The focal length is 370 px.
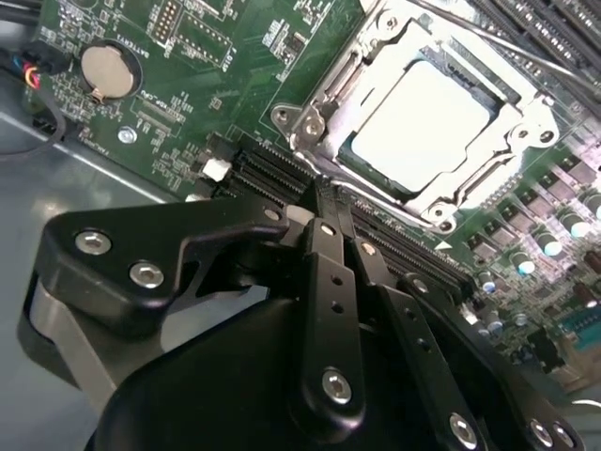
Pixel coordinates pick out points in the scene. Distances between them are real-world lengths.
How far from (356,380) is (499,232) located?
0.14 meters

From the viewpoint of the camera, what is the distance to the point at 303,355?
0.07m

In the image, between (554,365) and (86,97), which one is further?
(554,365)

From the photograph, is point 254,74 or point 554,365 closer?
point 254,74

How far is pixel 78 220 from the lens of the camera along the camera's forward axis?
0.241 feet

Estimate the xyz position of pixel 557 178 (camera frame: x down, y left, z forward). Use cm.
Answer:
(-1.9, -11.1, 15.8)

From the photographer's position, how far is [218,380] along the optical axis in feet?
0.20

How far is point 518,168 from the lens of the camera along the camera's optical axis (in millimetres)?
161

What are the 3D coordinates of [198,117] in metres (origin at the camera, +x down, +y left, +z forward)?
(-0.045, 0.042, 0.158)

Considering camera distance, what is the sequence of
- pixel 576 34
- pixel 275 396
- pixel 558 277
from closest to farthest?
pixel 275 396 → pixel 576 34 → pixel 558 277

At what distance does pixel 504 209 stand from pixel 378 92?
8.5cm

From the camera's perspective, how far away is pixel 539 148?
0.15m

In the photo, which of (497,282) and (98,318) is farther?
(497,282)

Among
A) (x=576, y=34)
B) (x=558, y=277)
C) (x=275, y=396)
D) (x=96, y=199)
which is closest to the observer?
(x=275, y=396)

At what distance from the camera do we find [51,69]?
13.9 centimetres

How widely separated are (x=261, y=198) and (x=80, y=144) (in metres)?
0.11

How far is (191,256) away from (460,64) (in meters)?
0.12

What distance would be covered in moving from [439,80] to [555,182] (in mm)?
72

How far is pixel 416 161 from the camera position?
0.505 feet

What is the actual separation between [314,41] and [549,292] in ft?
0.58

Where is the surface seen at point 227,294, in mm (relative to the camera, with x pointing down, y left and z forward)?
(21, 21, 111)

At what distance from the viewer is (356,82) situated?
0.14 m

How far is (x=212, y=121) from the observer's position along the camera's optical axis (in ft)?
0.52
